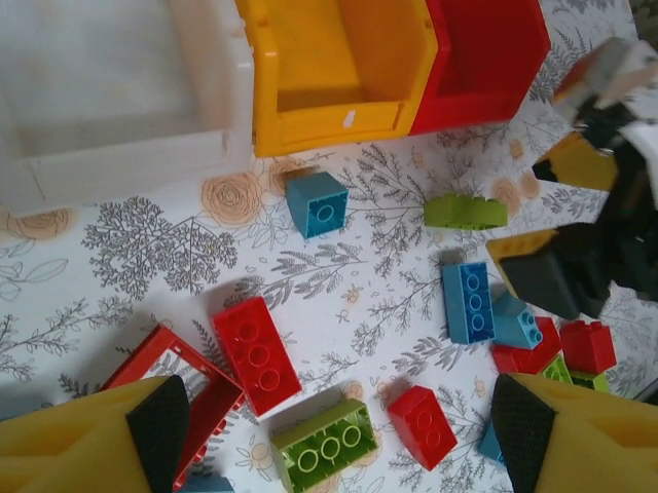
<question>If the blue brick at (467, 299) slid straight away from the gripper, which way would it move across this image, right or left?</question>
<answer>Right</answer>
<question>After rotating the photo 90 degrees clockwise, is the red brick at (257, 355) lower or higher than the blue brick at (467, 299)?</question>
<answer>Higher</answer>
